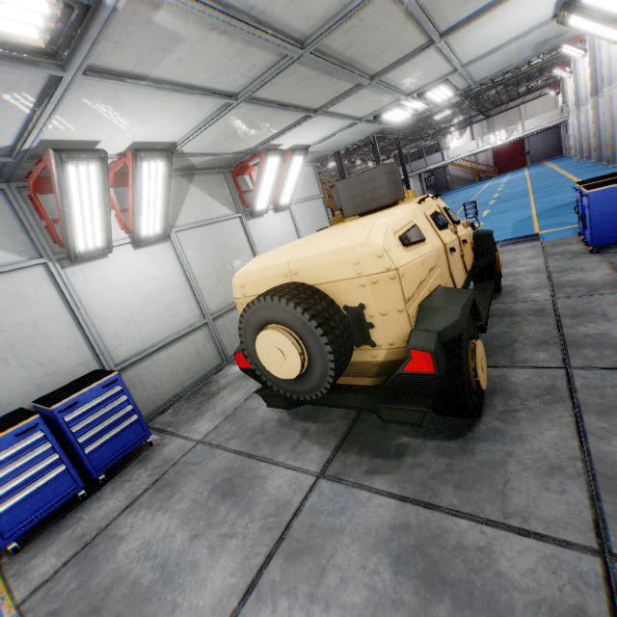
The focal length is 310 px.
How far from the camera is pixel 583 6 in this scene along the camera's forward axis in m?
4.00

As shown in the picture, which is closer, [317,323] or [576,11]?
[317,323]

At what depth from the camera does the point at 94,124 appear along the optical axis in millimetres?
3549

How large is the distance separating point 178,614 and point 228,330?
5.01m

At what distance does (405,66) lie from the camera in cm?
488

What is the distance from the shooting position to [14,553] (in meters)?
3.29

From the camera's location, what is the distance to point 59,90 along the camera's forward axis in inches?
106

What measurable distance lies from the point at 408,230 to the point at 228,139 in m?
4.22

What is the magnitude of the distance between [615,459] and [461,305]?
152 cm

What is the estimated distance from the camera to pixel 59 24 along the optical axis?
6.61ft

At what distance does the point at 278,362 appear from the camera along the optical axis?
8.50 ft

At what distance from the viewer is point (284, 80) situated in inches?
158

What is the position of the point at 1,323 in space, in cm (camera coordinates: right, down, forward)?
(-398, 19, 400)

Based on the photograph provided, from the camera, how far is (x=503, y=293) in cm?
556

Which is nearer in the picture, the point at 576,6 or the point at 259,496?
the point at 259,496

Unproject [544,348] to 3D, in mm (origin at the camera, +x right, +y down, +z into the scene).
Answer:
(2837, 482, 3713)

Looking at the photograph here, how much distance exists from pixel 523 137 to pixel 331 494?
2041 inches

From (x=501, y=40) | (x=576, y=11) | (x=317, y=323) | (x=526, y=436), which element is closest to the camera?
(x=317, y=323)

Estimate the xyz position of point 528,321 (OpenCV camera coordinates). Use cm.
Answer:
(314, 19, 440)

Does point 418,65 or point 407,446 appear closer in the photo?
point 407,446

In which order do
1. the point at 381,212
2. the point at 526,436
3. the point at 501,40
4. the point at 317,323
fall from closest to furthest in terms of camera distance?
the point at 317,323
the point at 526,436
the point at 381,212
the point at 501,40

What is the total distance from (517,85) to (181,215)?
147 feet

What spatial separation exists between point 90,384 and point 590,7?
8.09m
